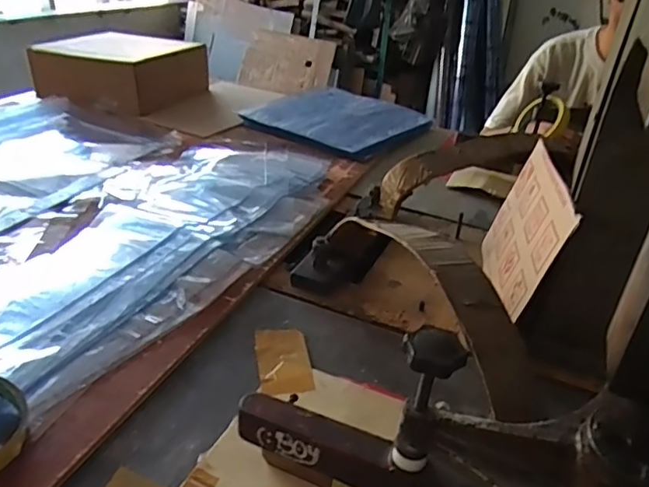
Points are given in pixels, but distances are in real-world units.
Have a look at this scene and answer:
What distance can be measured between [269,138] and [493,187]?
42.5 cm

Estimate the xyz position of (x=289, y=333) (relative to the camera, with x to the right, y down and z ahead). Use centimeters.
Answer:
(-3.6, 9.3, 56.6)

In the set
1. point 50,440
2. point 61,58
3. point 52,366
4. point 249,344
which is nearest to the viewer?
point 50,440

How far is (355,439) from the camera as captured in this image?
0.374 metres

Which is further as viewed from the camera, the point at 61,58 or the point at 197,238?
the point at 61,58

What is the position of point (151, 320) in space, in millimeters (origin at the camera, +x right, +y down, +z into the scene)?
(-171, 76, 549)

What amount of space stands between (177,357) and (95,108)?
0.751 metres

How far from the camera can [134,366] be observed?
0.501 meters

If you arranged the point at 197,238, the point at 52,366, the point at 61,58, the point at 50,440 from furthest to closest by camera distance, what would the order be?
the point at 61,58
the point at 197,238
the point at 52,366
the point at 50,440

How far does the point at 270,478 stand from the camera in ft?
1.359

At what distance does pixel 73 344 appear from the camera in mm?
513

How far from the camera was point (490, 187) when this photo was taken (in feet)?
2.968

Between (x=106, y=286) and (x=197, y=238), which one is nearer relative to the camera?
(x=106, y=286)

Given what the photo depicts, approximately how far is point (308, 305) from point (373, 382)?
0.136 meters

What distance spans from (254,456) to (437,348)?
202 millimetres

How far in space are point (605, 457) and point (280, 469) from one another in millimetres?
241

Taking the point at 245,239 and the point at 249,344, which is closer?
the point at 249,344

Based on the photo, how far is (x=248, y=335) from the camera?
555 mm

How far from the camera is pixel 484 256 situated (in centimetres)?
71.2

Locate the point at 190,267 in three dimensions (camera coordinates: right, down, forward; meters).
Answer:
(-0.148, 0.026, 0.615)

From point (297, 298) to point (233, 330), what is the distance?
0.093m

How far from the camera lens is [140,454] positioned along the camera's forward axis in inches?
16.91

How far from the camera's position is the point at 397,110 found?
1.174m
